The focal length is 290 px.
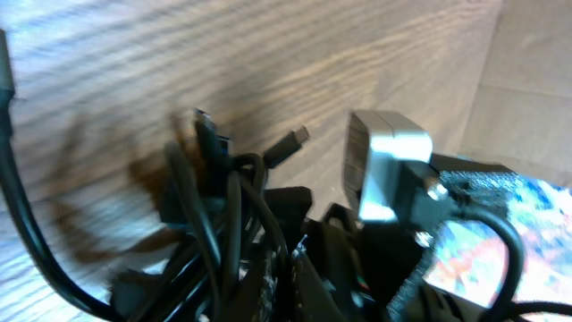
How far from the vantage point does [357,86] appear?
0.925ft

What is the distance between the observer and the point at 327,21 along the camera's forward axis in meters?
0.218

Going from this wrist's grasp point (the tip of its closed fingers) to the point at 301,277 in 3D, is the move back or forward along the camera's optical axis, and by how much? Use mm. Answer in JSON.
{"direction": "back", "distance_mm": 23}

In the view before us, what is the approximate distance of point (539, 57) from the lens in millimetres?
616

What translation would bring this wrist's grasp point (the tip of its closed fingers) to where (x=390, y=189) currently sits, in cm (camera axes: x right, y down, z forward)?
(4.1, -2.3, 1.9)

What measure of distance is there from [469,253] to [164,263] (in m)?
1.114

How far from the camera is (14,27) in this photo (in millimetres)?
99

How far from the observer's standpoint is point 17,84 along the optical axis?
0.340 ft

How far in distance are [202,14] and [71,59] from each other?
63 mm

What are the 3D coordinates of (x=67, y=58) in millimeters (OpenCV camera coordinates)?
(-85, -40, 111)

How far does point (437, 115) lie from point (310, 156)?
377 millimetres

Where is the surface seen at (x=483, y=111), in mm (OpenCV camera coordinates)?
(502, -127, 733)

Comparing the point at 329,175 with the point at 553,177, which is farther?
the point at 553,177

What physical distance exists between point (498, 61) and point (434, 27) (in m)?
0.415

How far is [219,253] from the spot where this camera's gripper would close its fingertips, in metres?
0.022

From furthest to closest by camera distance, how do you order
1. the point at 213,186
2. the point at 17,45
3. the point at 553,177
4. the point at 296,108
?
the point at 553,177
the point at 296,108
the point at 213,186
the point at 17,45

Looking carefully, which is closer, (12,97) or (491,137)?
(12,97)

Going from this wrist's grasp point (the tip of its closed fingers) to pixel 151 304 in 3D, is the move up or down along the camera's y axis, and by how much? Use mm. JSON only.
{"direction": "down", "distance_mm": 18}

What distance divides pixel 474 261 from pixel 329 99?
1.048 meters

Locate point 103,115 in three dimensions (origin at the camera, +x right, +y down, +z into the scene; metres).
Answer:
(-0.081, -0.020, 0.128)

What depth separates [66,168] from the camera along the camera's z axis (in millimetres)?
124

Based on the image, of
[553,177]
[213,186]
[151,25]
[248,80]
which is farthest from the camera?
[553,177]

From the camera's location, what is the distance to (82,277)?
14.5 cm

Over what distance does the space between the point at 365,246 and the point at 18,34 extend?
0.162 meters

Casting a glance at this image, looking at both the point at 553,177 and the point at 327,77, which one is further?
the point at 553,177

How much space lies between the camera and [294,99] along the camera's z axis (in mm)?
220

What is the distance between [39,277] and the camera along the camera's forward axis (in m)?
0.131
